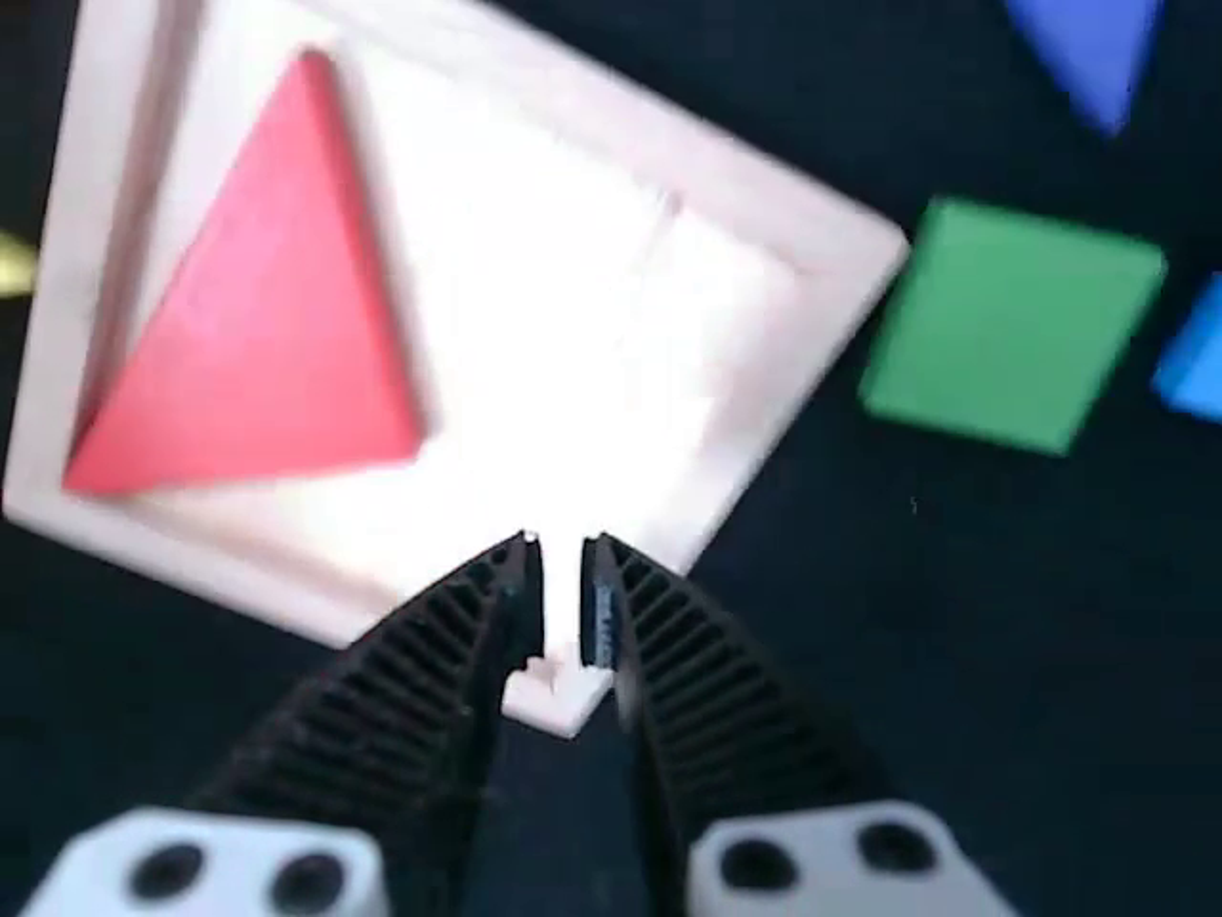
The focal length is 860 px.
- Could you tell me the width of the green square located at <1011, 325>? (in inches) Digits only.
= 1.5
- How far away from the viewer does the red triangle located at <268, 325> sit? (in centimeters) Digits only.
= 15.1
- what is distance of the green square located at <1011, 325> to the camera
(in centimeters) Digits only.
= 14.1
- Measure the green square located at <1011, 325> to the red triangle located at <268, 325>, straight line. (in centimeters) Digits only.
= 12.4
